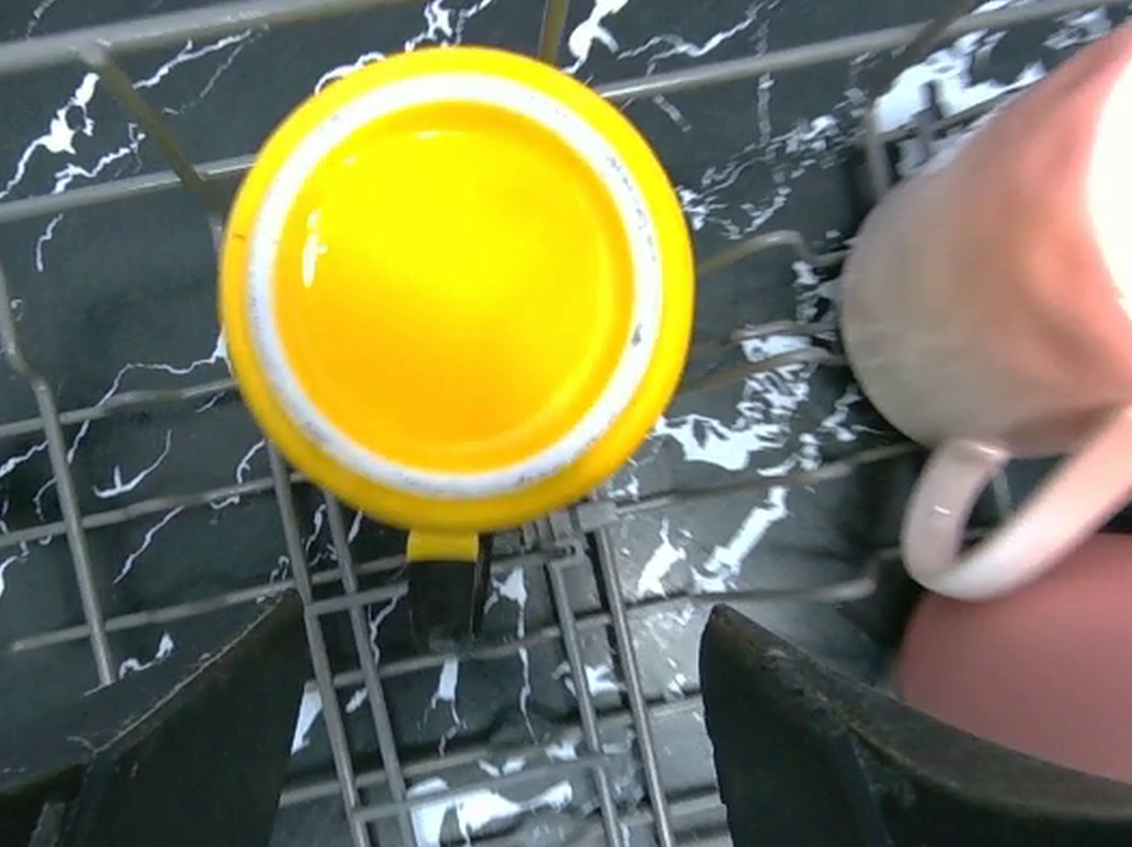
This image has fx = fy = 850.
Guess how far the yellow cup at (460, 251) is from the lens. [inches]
5.5 inches

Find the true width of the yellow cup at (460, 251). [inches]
3.2 inches

